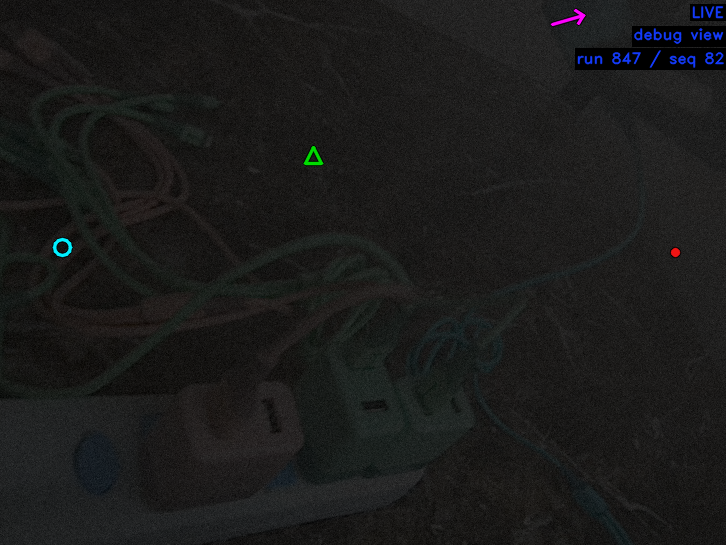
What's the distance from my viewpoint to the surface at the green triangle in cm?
44.8
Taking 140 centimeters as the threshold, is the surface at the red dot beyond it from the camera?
No.
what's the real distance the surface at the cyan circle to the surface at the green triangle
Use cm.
18.8
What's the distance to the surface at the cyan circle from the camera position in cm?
30.1
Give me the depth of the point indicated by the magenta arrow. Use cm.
28.4
